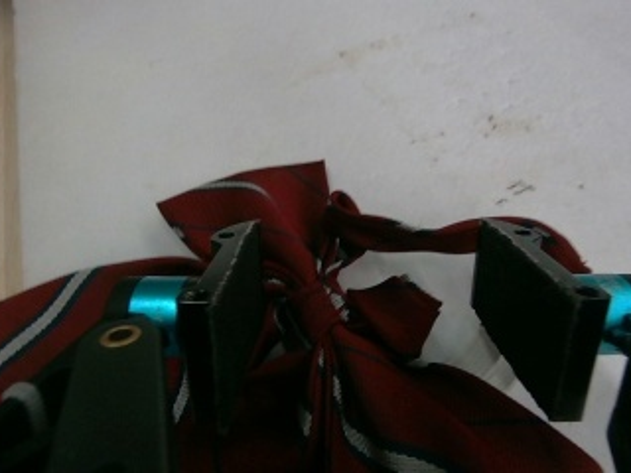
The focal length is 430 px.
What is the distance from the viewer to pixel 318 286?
0.11m

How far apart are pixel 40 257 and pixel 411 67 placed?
16.0cm

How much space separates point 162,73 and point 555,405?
191 mm

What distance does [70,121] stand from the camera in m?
0.18

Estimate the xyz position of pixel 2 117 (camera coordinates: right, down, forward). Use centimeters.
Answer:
(-12.9, -4.9, 17.8)

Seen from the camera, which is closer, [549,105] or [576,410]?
[576,410]

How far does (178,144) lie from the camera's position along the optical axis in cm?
16.7

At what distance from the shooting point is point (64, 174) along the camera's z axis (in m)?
0.16

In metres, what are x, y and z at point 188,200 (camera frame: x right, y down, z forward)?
(-0.038, -0.011, 0.129)

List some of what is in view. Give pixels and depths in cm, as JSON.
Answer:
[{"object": "knot", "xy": [318, 304], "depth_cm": 10.3}]

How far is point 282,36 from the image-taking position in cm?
20.2

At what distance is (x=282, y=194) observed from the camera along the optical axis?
0.434 feet

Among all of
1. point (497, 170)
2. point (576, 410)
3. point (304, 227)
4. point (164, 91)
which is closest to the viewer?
point (576, 410)

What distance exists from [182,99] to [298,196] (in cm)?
8.3

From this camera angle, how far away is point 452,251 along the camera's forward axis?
0.12 meters

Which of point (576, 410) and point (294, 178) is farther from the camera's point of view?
point (294, 178)

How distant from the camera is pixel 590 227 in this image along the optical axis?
0.445 ft

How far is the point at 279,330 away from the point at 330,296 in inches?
0.61
